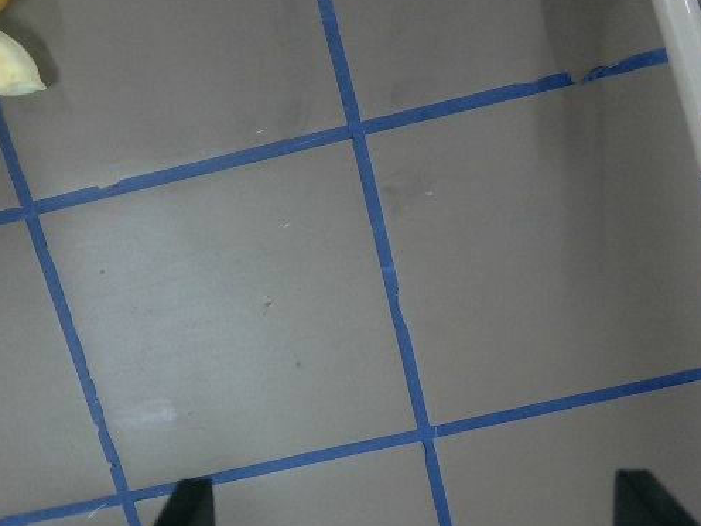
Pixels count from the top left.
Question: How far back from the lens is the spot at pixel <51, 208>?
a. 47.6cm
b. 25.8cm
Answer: a

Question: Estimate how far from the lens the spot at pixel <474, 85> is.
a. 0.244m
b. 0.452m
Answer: b

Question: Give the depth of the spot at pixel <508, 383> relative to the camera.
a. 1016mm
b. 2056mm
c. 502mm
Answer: c

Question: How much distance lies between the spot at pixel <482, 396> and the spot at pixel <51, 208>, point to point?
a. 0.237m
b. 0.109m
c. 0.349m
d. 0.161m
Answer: c

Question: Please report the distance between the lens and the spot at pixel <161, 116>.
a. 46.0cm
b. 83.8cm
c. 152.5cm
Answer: a

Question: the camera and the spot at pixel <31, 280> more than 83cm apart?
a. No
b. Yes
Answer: a

